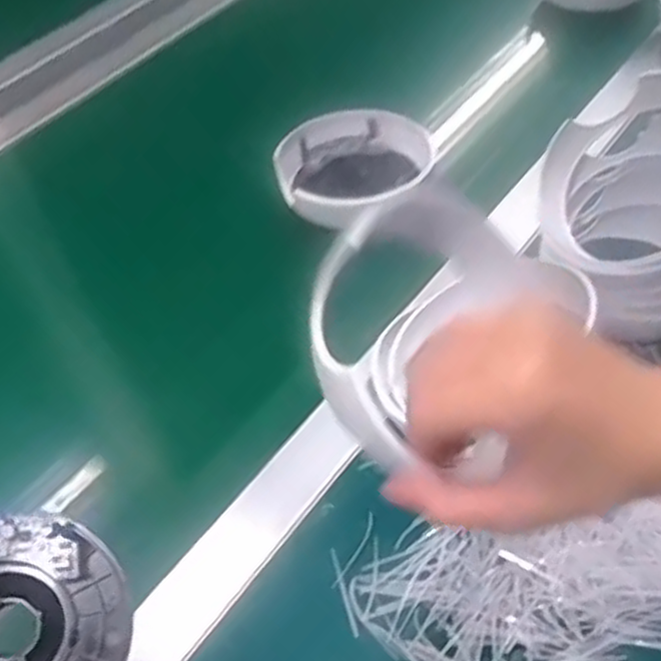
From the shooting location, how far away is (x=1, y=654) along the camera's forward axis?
13.12 inches

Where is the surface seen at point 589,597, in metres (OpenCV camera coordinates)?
(0.130, 0.133, 0.367)

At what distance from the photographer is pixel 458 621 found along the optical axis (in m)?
0.370

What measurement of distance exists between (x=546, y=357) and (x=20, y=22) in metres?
2.084

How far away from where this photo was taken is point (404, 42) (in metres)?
1.872

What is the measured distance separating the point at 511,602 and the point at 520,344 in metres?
0.181

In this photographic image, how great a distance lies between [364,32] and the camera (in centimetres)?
186.1

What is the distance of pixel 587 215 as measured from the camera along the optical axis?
552 millimetres

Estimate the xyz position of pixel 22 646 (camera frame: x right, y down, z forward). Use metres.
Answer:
(-0.135, 0.139, 0.336)

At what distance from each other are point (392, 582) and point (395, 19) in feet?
5.425

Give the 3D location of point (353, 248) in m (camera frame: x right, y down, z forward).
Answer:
(0.009, -0.028, 0.285)

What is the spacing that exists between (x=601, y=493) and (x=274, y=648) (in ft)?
0.633

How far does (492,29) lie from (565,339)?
1720mm

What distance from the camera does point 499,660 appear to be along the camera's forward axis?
13.93 inches

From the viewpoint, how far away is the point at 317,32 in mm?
1824

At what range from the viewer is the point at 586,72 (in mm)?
855

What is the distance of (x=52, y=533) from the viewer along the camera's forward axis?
1.138 feet
